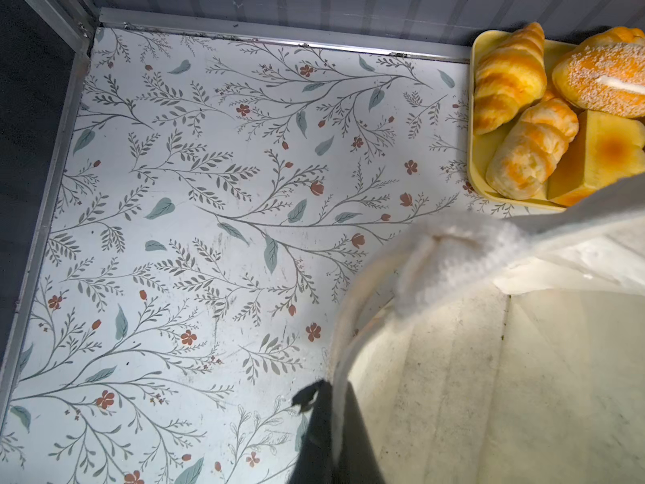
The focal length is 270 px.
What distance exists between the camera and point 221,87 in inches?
13.27

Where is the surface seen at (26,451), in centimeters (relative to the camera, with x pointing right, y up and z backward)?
(-27.5, -18.2, -26.4)

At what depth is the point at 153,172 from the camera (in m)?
0.315

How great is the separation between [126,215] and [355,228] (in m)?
0.252

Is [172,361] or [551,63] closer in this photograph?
[172,361]

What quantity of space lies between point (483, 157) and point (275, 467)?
0.390 m

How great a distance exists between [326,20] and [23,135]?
390 millimetres

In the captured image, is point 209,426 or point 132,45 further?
point 132,45

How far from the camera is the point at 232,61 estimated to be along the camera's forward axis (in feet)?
1.127

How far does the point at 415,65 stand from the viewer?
1.152 ft

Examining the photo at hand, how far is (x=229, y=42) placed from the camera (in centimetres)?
34.9

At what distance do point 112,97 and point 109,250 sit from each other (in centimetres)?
17.1

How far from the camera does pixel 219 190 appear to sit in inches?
12.34

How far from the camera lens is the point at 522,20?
13.61 inches

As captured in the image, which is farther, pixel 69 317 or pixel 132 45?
pixel 132 45

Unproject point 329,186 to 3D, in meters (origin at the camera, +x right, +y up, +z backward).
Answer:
(0.009, 0.060, -0.318)

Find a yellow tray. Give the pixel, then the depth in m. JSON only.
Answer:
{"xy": [476, 138], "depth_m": 0.327}

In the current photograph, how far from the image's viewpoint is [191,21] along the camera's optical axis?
0.371 meters
